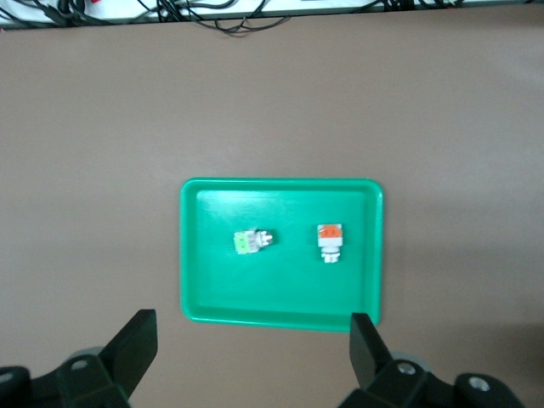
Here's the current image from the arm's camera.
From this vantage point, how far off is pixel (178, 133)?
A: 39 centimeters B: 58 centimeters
B
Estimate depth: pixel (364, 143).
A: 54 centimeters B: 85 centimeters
A
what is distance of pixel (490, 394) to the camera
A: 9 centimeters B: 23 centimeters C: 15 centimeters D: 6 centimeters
A
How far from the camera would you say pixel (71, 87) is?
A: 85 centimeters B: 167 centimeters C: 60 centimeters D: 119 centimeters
C
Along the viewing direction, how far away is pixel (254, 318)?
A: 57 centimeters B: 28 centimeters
A
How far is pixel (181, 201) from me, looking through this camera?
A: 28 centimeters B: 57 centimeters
B
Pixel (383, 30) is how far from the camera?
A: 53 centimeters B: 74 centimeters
A
